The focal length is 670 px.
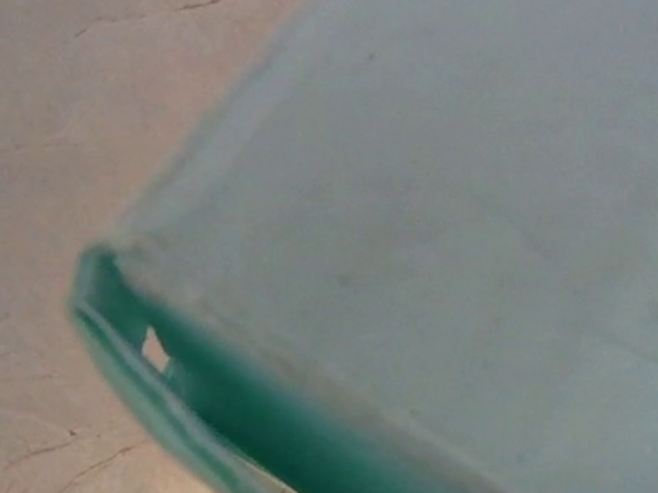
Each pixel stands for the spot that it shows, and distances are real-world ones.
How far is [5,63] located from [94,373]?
6.6cm

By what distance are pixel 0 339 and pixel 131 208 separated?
34 millimetres

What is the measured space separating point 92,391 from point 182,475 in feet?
0.076

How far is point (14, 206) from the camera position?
13.4 centimetres

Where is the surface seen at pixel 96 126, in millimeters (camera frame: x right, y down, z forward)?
(-47, -24, 142)

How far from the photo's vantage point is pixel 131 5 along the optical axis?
5.97 inches

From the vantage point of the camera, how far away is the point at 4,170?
136 millimetres

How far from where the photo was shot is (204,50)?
15.2 centimetres

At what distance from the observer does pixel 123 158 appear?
14.1 centimetres

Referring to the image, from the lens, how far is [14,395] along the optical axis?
0.406ft

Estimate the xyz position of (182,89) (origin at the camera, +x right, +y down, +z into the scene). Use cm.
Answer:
(-3.1, -3.3, 14.9)

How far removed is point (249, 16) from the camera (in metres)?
0.157

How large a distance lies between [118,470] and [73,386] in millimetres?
18

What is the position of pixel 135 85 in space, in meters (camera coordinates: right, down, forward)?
(-0.040, -0.033, 0.146)

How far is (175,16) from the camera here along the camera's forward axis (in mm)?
153

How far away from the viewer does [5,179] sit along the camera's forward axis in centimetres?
13.5
